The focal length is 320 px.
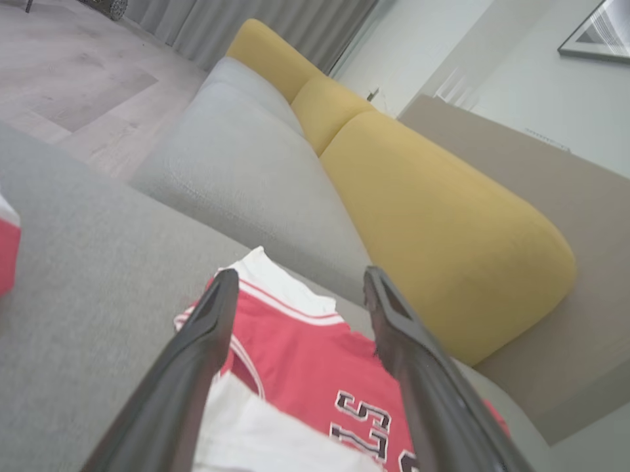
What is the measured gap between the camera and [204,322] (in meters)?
0.082

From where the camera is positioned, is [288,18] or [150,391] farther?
[288,18]

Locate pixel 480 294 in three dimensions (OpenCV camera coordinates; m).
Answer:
(0.347, 0.123, 0.681)

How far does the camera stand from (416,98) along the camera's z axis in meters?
1.794

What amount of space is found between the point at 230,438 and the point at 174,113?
1.865 meters

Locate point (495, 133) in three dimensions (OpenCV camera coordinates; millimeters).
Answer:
(665, -379, 1218)

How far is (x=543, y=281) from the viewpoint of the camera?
69.0 cm

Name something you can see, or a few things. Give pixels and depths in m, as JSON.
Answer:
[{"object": "jersey", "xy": [305, 354], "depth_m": 0.300}]

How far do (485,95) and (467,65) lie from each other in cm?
18.6

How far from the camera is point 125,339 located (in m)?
0.202

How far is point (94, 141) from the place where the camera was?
3.384 feet

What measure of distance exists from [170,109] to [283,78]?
1.137 meters

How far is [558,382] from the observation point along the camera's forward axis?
0.706 metres

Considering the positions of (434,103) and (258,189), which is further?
(434,103)

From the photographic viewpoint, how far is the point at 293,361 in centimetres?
28.1

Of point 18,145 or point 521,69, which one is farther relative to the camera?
point 521,69

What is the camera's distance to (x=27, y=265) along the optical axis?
0.645 feet

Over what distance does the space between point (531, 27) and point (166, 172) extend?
205.2 centimetres
